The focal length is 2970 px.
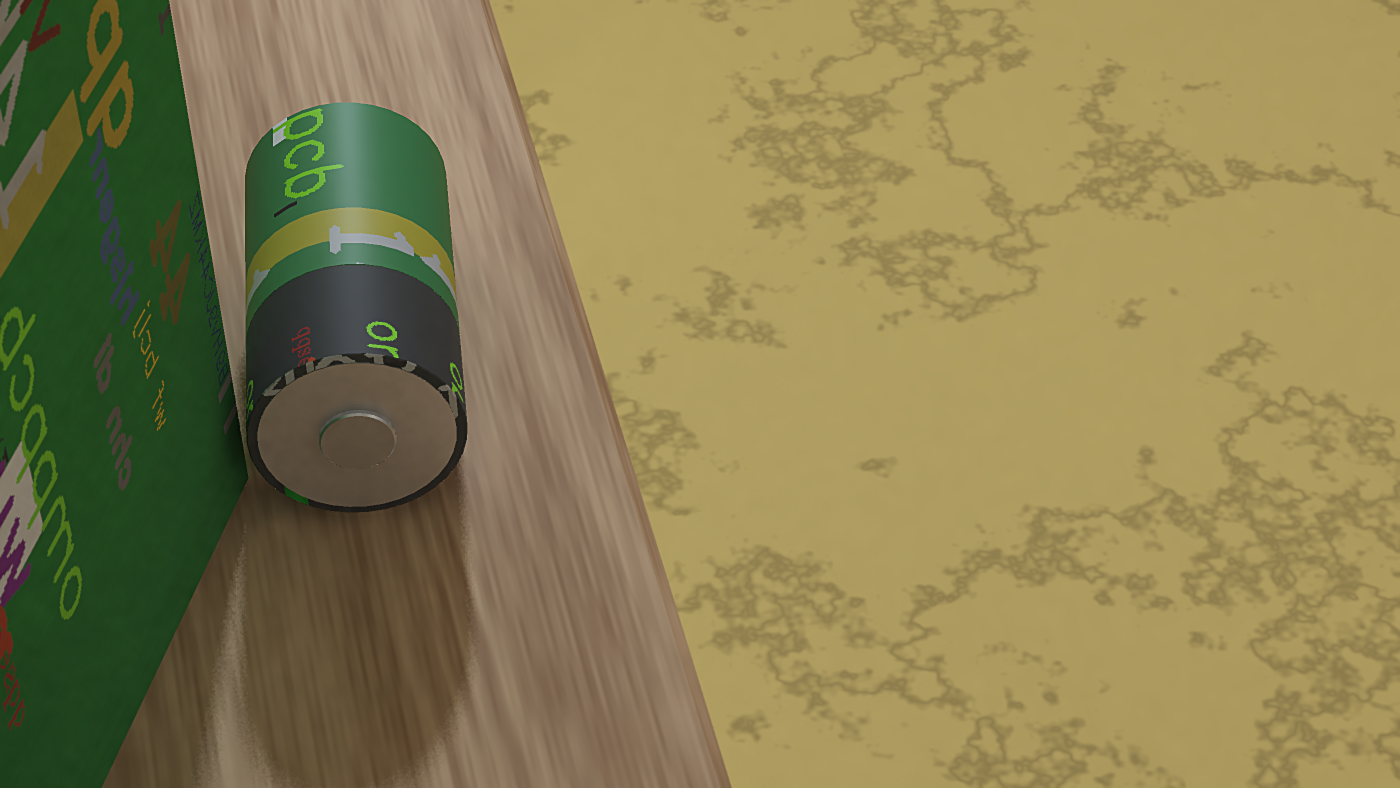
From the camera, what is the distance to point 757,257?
168.1 cm

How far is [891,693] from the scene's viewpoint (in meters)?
1.44

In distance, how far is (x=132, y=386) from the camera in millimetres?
405

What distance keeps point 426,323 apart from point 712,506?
1095 mm

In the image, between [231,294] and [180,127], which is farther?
[231,294]

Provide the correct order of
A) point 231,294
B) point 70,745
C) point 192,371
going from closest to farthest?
point 70,745, point 192,371, point 231,294

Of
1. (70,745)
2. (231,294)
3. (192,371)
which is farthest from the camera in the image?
(231,294)

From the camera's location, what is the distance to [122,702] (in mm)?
419

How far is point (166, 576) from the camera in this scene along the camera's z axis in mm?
430

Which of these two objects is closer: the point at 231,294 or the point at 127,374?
the point at 127,374

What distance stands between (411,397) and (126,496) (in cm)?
5.0

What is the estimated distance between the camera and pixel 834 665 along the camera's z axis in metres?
1.46

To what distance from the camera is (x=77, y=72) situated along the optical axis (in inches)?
14.61

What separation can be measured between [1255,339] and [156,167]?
1.28m

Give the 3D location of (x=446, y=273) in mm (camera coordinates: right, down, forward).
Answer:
(-39, -19, 462)

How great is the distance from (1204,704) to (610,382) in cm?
37.4

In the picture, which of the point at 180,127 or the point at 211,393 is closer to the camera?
the point at 180,127

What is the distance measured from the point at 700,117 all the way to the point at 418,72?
4.081 ft

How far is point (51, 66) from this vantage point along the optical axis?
363mm

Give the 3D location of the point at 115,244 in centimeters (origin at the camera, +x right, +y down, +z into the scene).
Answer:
(-7.7, -2.0, 39.2)

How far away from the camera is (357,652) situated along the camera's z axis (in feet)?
1.43

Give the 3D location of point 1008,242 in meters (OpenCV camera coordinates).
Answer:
(0.175, -0.086, 1.687)

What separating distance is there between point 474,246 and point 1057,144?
1281mm
